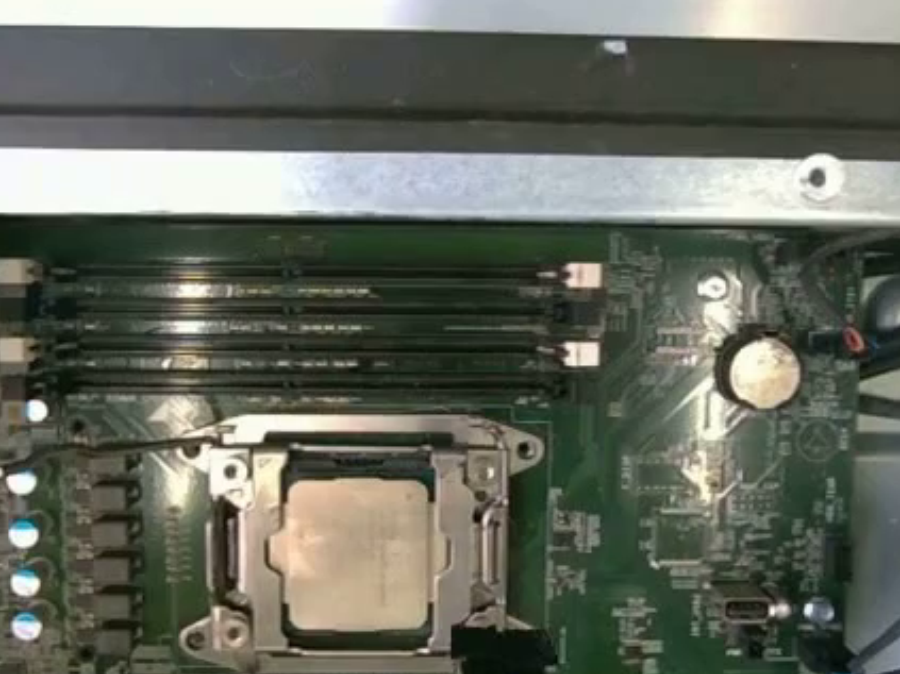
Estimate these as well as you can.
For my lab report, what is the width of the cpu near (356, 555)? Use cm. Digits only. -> 4.5
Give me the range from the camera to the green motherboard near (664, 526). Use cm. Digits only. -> 24.6
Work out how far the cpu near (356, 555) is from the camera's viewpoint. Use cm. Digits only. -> 23.5
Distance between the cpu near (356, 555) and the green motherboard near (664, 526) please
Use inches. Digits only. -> 3.5
